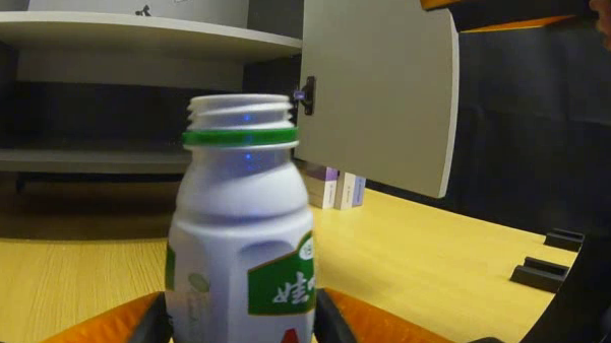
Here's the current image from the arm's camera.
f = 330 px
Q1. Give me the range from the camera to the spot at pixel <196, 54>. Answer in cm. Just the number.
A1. 54.2

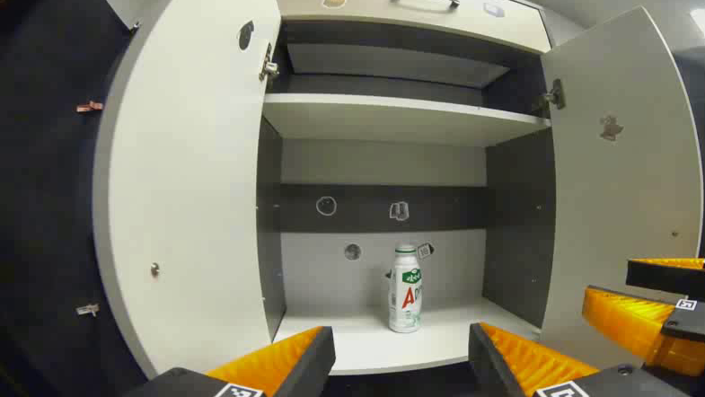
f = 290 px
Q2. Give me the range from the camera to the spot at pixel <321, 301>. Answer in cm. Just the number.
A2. 63.0

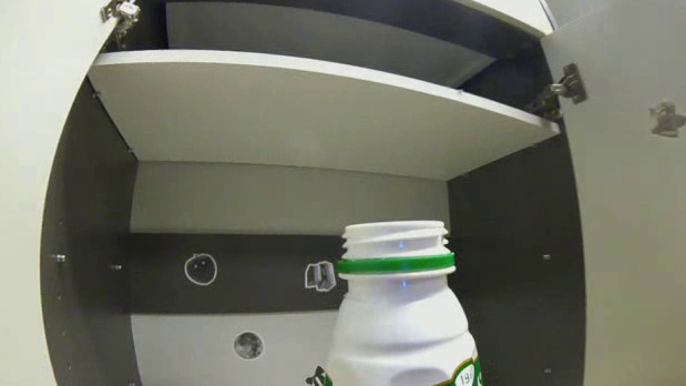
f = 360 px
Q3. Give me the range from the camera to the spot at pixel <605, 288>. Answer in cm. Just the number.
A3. 26.8

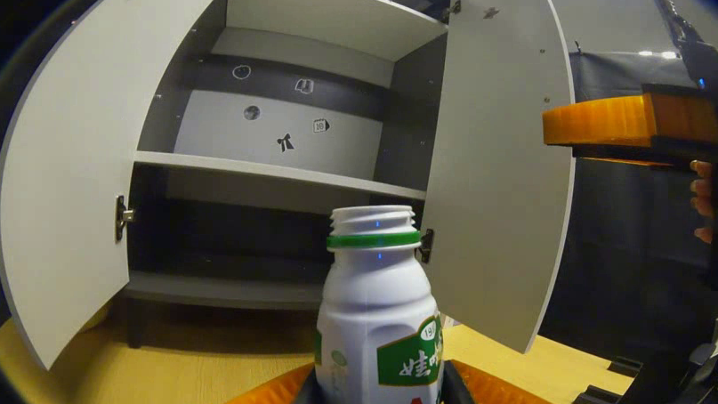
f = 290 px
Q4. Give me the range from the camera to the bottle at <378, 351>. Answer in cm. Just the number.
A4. 8.8

